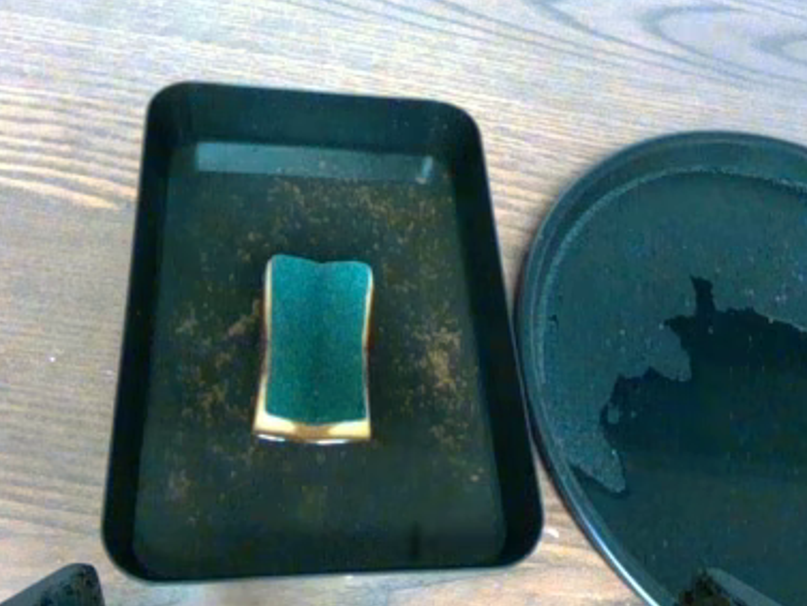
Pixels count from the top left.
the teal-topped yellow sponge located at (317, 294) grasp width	5 cm
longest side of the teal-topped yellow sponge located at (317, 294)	9 cm
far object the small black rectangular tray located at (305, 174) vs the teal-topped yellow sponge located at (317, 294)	the small black rectangular tray
